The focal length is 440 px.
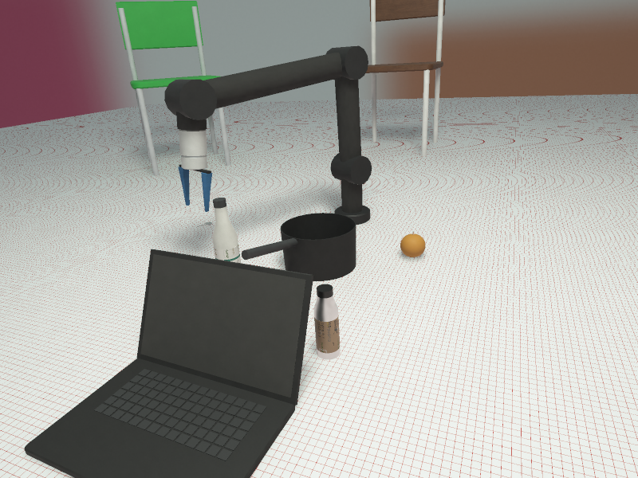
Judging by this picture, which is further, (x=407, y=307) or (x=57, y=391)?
(x=407, y=307)

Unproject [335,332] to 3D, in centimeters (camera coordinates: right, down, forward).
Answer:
(3.0, 17.2, 81.6)

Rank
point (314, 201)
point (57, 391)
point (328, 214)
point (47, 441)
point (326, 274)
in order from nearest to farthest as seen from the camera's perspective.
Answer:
point (47, 441) → point (57, 391) → point (326, 274) → point (328, 214) → point (314, 201)

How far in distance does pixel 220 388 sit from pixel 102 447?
191 millimetres

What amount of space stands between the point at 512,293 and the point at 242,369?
0.636m

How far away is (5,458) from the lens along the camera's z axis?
661 mm

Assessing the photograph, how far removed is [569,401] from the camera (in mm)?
701

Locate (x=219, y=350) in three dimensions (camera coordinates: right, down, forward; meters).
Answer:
(-0.174, 0.196, 0.776)

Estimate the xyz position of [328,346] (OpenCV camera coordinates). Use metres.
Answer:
(0.018, 0.200, 0.821)

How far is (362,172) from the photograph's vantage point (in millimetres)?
1431

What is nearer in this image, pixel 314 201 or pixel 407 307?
pixel 407 307

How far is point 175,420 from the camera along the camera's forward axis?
695 mm

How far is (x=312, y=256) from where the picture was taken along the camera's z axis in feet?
3.598

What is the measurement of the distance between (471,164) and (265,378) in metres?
1.740

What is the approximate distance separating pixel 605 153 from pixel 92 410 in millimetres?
2426

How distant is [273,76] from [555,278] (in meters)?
0.871

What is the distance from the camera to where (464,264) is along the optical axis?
116.7 centimetres

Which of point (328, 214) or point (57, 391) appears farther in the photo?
point (328, 214)

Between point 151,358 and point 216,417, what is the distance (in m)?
0.215

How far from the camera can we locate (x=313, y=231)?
1276 millimetres

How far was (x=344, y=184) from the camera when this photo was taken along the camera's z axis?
4.788ft

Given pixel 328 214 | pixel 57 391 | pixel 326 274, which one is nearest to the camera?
pixel 57 391

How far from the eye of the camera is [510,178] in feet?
6.169
